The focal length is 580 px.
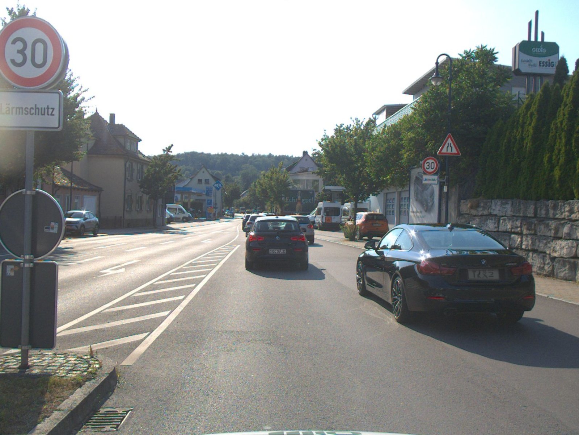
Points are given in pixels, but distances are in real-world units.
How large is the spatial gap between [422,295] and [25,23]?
535 cm

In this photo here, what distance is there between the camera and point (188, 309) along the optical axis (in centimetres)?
963

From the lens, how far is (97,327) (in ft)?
26.4

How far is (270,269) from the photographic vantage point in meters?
16.1

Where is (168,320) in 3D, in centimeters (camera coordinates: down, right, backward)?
(144, -176, -853)

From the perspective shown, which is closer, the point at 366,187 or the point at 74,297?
the point at 74,297

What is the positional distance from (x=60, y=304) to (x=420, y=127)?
49.3ft

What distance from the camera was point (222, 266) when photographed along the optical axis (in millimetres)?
17262

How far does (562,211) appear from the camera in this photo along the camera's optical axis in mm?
14968

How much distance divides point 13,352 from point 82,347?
723 millimetres

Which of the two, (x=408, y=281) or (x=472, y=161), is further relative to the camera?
(x=472, y=161)

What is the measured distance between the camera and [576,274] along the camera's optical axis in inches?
540

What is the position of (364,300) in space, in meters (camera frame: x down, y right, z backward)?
(1.44, 1.35, -10.60)

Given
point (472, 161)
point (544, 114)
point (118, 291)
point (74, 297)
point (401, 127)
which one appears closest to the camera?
point (74, 297)

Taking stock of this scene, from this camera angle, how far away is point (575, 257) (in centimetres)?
1387

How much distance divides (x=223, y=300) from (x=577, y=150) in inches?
395

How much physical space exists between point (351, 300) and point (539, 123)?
9.44 meters

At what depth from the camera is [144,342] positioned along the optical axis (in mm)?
7053

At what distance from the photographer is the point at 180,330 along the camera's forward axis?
793cm

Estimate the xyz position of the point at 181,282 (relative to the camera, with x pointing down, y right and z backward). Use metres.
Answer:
(1.40, -2.44, -13.16)

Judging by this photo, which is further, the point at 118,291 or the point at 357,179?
the point at 357,179

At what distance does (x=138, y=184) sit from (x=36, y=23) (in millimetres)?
55351

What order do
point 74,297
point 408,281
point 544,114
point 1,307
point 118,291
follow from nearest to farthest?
point 408,281 → point 1,307 → point 74,297 → point 118,291 → point 544,114
